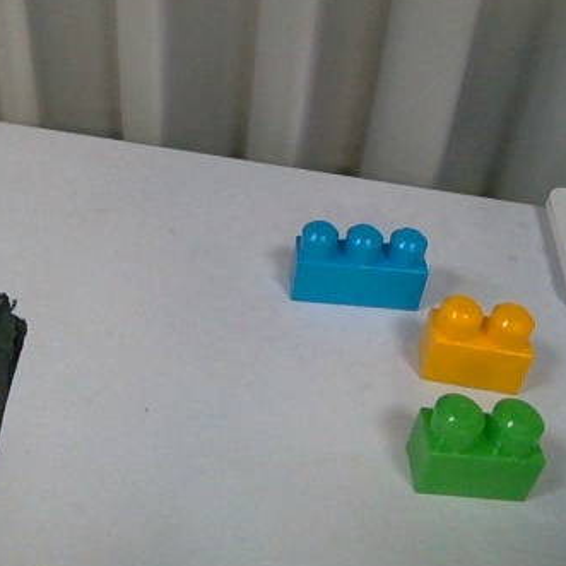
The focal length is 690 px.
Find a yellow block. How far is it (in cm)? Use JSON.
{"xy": [469, 347], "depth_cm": 43.1}
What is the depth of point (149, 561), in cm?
34.4
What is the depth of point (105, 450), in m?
0.398
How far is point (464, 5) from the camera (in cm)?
60.1
